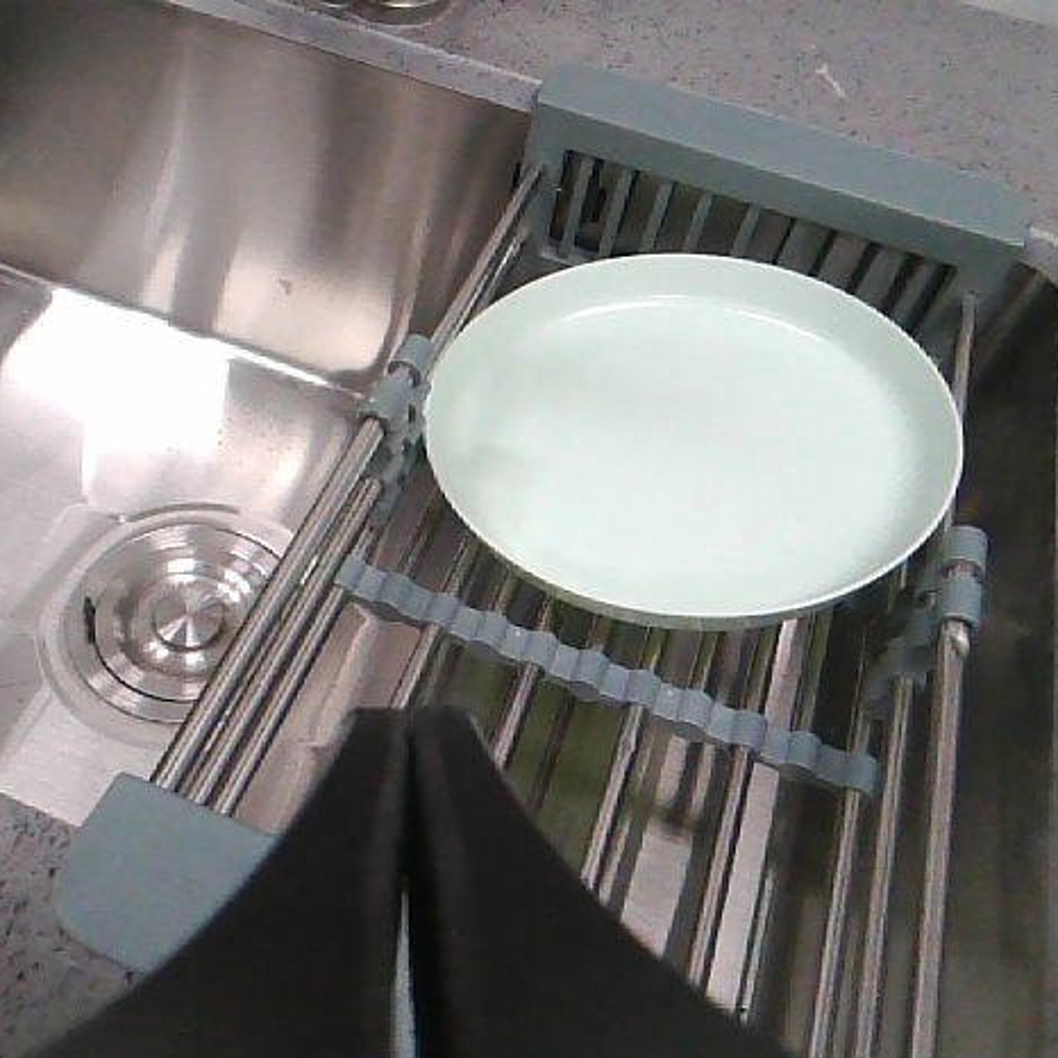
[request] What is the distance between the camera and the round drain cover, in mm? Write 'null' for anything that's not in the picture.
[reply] Looks like 524 millimetres.
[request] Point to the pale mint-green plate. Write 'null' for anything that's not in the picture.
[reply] (693, 434)
